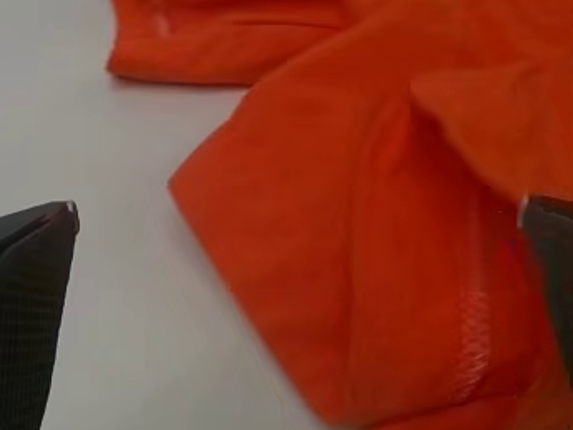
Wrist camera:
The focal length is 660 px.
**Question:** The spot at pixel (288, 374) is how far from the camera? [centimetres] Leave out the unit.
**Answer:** 16.3

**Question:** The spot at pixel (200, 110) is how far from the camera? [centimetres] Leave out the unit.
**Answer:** 24.9

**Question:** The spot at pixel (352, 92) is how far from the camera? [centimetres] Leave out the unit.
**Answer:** 21.4

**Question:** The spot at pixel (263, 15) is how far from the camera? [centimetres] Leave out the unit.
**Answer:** 26.8

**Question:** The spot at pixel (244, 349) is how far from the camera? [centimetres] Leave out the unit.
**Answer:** 16.9

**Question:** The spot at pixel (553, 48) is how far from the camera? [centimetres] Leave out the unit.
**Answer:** 23.0

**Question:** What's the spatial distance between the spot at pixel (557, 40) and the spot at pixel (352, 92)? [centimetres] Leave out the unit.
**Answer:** 7.9

